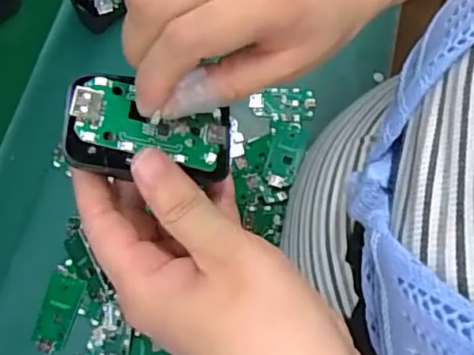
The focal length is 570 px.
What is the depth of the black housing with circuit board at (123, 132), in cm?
24.1
